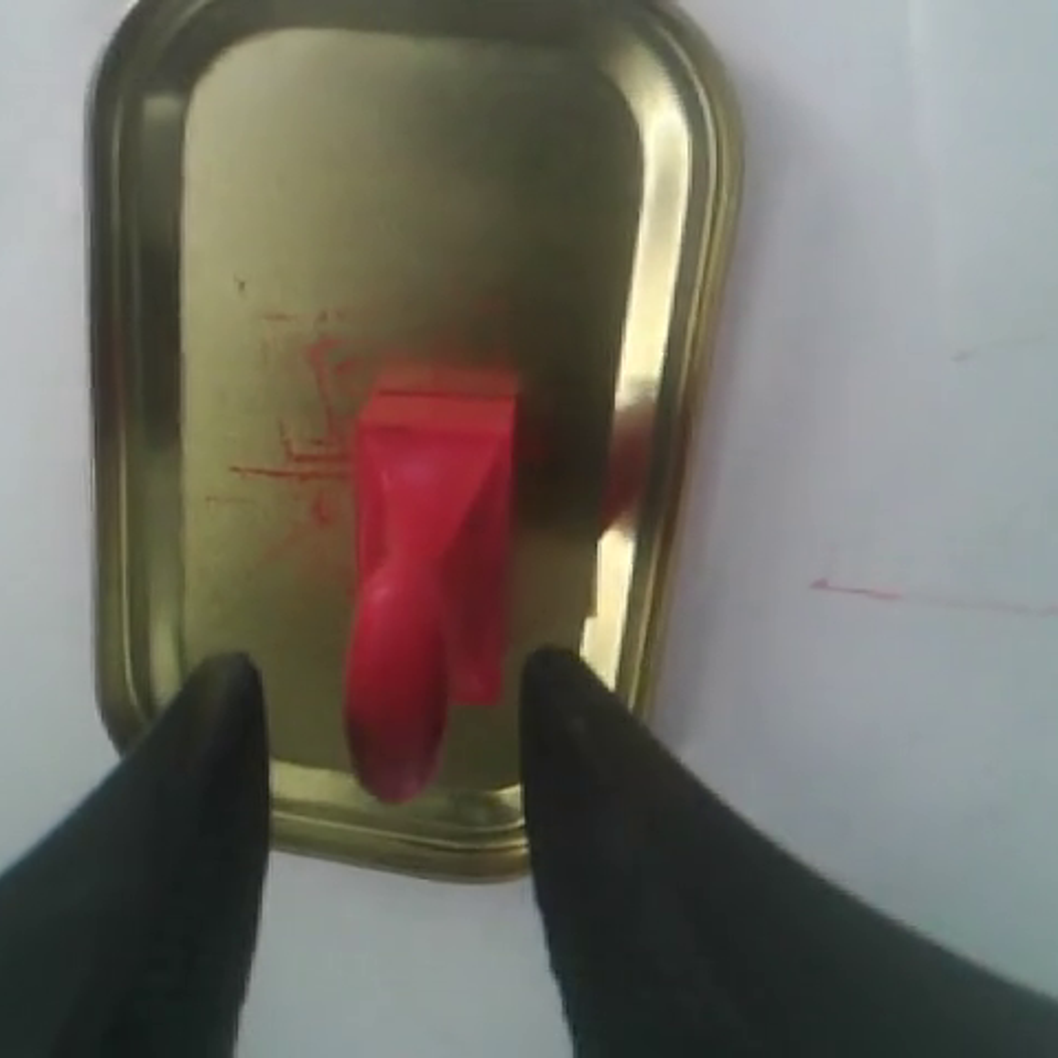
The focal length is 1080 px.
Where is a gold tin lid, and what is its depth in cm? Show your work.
Location: (124, 441)
Endpoints: (95, 440), (686, 440)
Size in the image = 686 - 95 = 591 px
Physical size: about 9.1 cm
Depth = focal length * physical size / size in the image = 1080 * 9.1 / 591 = 16.6 cm
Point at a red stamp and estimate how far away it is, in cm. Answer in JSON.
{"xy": [433, 549], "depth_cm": 12.4}
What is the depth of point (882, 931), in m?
0.065
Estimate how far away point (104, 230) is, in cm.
16.5
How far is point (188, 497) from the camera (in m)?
0.174
